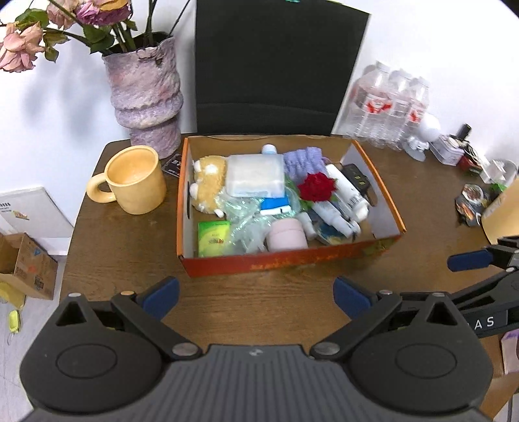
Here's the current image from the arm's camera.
If the photo were rotated 180 degrees, which side of the plush toy would the pink jar be on, right or left?

left

Would pulling the plush toy toward the pink jar mean dragging it to the right in the image?

yes

